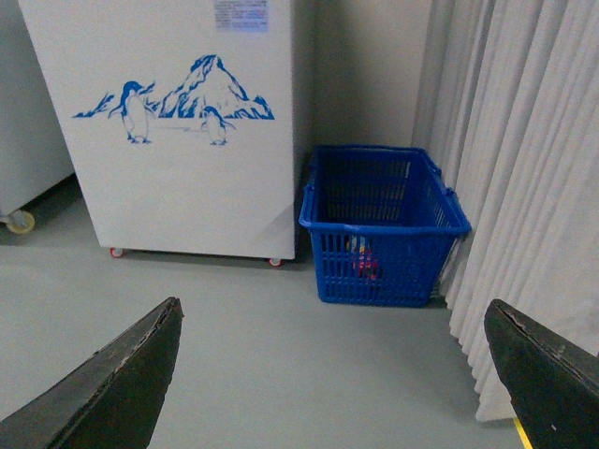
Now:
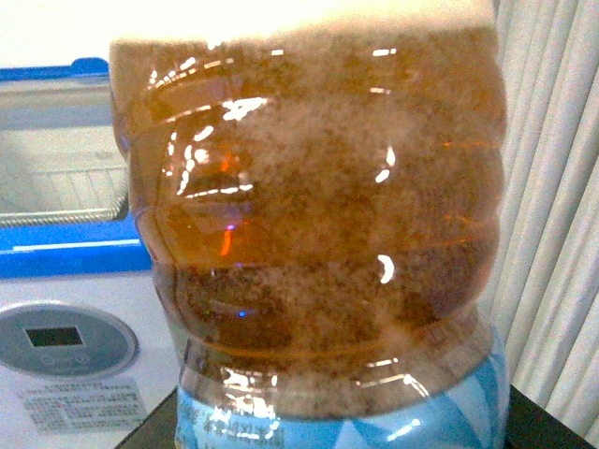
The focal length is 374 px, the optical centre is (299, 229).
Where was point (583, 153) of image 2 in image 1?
out of view
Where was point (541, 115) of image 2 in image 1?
out of view
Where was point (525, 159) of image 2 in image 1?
out of view
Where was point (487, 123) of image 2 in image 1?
out of view
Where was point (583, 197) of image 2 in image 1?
out of view
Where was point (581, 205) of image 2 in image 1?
out of view
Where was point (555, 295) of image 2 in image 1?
out of view
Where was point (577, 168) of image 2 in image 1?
out of view
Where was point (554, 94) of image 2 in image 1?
out of view
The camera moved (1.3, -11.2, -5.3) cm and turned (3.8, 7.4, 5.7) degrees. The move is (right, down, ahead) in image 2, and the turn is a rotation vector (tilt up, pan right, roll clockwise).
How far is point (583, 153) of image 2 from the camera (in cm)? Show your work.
Same point in image 1: out of view, so can't triangulate
Depth ≈ 36.8 cm
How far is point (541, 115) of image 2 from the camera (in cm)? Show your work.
Same point in image 1: out of view, so can't triangulate
Depth ≈ 41.0 cm
